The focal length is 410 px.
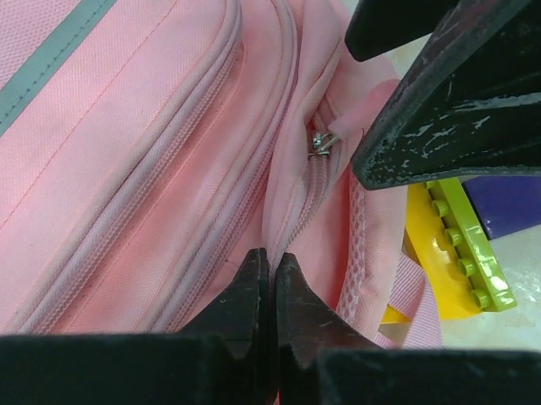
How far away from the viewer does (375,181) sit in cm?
11.3

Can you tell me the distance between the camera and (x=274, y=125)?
16.2 centimetres

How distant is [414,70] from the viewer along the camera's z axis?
0.291ft

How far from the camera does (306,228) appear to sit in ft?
0.478

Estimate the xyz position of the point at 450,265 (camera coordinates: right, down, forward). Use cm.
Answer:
(9.0, 3.2, 20.6)

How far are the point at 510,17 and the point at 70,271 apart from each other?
14.9 cm

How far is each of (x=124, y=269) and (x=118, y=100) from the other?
2.72 inches

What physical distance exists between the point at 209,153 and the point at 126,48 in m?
0.063

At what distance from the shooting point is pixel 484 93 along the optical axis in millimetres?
84

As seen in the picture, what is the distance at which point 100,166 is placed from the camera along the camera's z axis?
0.158m

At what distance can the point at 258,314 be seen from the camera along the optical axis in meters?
0.091

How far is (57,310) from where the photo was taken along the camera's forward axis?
0.147m

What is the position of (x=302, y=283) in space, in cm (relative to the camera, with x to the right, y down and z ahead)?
(0.8, 2.2, 10.9)

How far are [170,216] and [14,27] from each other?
134 millimetres

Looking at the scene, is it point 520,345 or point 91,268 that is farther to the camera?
point 520,345

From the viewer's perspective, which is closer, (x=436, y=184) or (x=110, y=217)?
(x=110, y=217)

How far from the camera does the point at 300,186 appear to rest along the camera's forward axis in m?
0.143

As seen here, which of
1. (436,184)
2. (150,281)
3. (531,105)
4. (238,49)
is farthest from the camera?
(436,184)

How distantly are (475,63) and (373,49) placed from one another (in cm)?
7.5

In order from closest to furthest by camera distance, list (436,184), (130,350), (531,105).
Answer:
(130,350)
(531,105)
(436,184)

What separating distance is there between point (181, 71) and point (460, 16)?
0.117 m

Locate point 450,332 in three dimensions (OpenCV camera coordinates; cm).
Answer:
(9.5, 6.9, 21.4)
